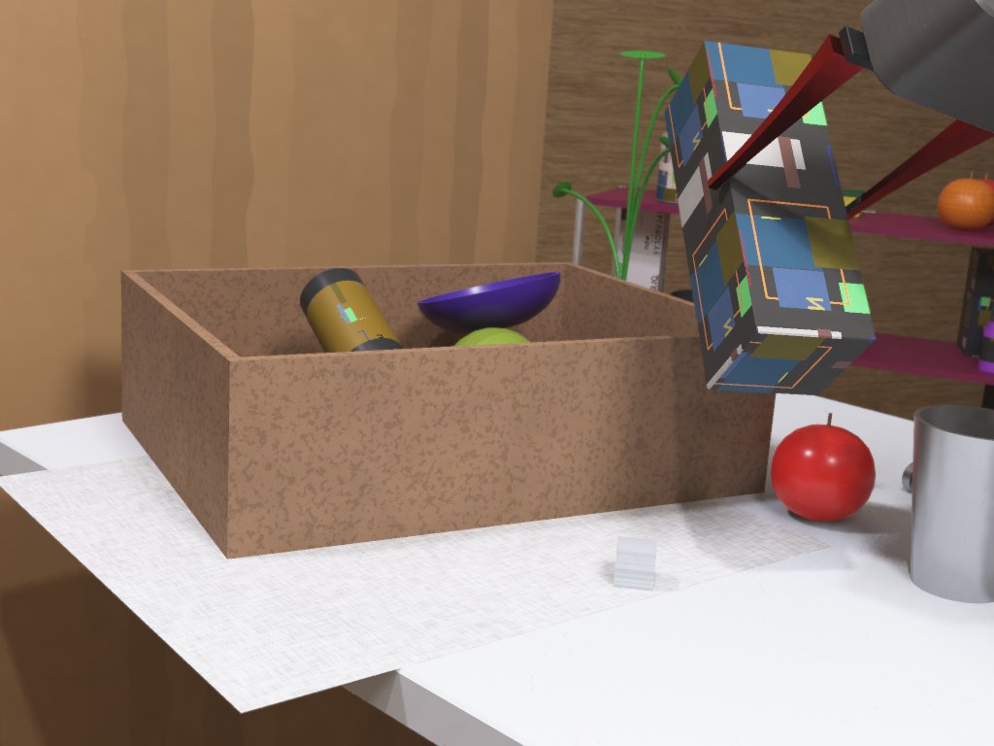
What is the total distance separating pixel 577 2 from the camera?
359.9cm

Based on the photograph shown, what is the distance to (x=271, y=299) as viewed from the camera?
1032 mm

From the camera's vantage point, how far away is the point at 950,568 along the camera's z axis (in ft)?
2.479

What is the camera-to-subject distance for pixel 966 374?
6.221ft

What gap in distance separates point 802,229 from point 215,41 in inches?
25.26

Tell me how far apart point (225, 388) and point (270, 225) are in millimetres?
515

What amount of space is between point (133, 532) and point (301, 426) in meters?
0.130

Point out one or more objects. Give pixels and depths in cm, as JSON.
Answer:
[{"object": "block", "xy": [635, 563], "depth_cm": 74.2}]

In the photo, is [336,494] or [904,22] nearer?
[904,22]

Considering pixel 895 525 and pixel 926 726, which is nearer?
pixel 926 726

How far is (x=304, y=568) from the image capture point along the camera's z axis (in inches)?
29.32

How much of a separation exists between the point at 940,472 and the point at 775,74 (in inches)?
9.98

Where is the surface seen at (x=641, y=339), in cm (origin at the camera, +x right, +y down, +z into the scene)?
(9.6, -2.2, 85.2)

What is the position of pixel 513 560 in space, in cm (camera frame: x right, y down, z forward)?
(1.0, 11.4, 77.7)

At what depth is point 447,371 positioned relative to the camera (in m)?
0.788

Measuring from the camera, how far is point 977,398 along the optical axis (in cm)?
459.8

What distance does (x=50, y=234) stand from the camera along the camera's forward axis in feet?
3.509

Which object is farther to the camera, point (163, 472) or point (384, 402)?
point (163, 472)
